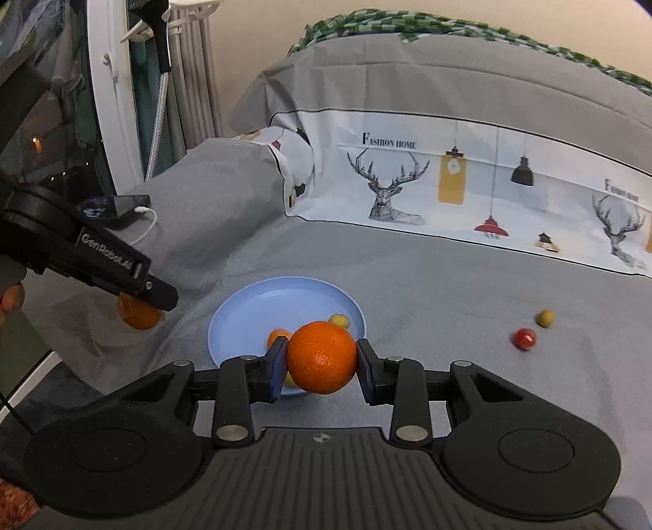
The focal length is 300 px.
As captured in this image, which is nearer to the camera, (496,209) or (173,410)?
(173,410)

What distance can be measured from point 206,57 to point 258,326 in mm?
1031

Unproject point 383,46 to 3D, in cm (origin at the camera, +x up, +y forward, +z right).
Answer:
(54.6, 57.0, 14.5)

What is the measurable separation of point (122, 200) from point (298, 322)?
318mm

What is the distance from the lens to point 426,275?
0.487 m

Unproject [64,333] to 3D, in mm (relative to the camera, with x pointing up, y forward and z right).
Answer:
(-65, 239, -282)

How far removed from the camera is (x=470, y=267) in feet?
1.633

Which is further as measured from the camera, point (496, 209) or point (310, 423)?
point (496, 209)

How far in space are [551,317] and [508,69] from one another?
21.54 inches

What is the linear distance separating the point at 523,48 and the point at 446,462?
2.690 feet

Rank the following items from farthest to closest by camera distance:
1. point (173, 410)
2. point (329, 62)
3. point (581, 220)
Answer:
point (329, 62) → point (581, 220) → point (173, 410)

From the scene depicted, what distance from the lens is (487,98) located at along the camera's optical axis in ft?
1.718

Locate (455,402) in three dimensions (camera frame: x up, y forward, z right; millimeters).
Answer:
(-37, 77, 39)

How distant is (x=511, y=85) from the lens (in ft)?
1.601

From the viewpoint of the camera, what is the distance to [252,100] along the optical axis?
751mm

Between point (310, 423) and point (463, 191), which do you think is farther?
point (463, 191)

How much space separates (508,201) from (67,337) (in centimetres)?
81.9

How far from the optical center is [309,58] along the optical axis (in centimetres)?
63.8

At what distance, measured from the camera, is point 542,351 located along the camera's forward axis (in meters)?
0.334

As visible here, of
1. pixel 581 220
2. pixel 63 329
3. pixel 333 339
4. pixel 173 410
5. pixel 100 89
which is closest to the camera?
pixel 173 410

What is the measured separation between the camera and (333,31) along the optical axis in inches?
24.58

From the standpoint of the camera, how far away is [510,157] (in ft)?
1.810

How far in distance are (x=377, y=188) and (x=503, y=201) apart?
0.302m
